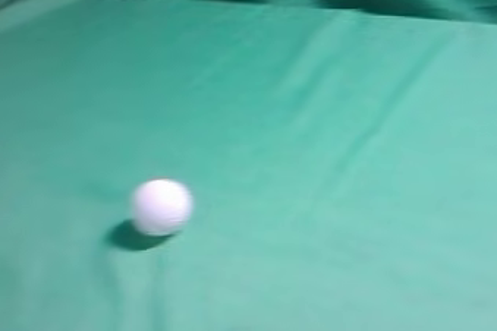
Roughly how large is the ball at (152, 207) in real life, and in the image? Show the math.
Actual size: about 4.3 cm
Endpoints: (131, 207), (192, 207)
Apparent size = 192 - 131 = 61 px
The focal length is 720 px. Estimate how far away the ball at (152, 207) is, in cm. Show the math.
Distance = focal length * actual size / apparent size = 720 * 4.3 / 61 = 50.8 cm
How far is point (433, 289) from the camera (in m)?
0.439
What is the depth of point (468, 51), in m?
0.674
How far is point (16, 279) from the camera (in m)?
0.508
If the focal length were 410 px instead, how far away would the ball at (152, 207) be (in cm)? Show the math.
Distance = focal length * actual size / apparent size = 410 * 4.3 / 61 = 28.9 cm
